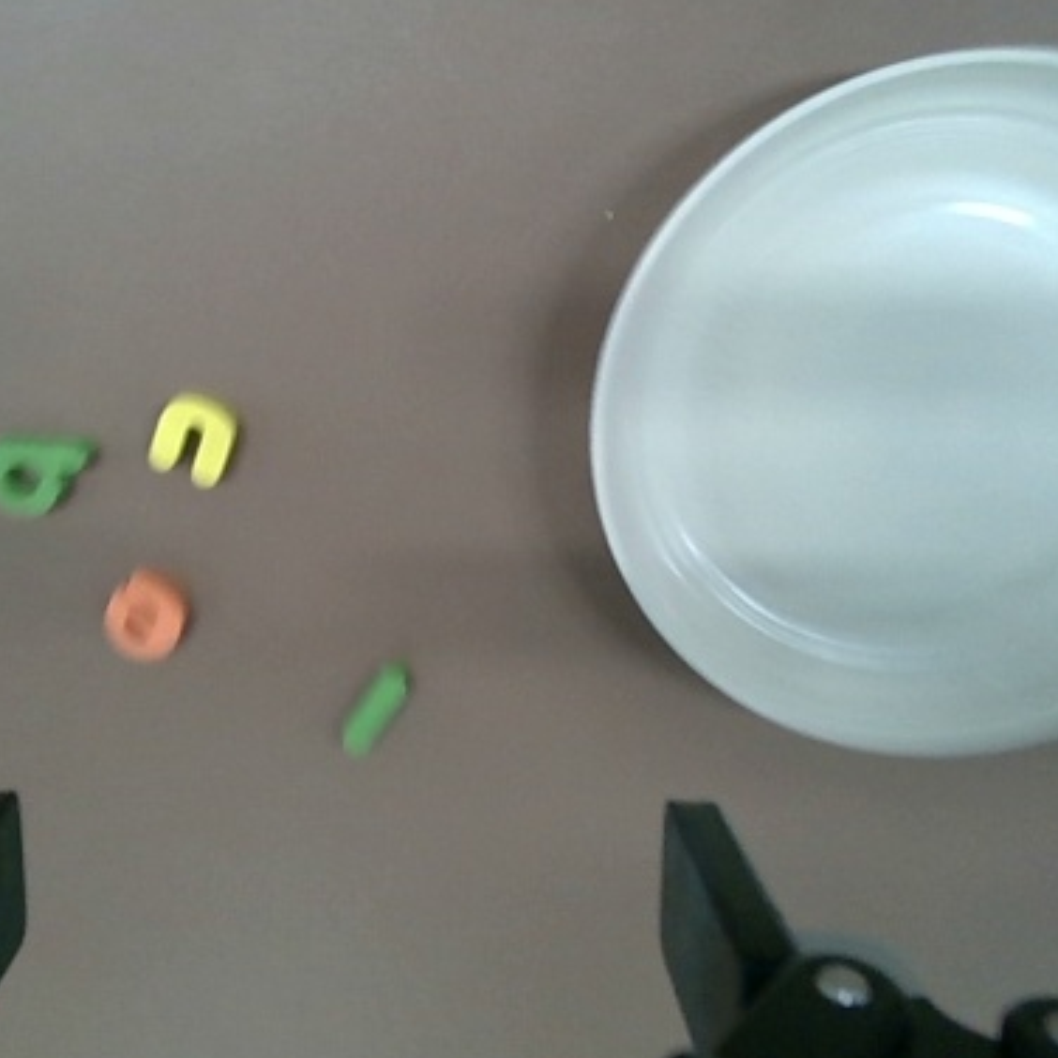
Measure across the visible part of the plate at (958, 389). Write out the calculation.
Actual size ~ 20.0 cm
Edge pixels: (953, 54), (953, 752)
Size in the image = 752 - 54 = 698 px
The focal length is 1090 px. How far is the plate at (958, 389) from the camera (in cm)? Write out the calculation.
Distance from the camera = focal length * actual size / size in the image = 1090 * 20.0 / 698 = 31.2 cm
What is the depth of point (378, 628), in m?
0.36
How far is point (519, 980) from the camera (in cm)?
38.9
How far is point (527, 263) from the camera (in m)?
0.32
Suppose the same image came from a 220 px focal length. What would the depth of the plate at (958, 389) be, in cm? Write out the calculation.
Distance from the camera = focal length * actual size / size in the image = 220 * 20.0 / 698 = 6.3 cm
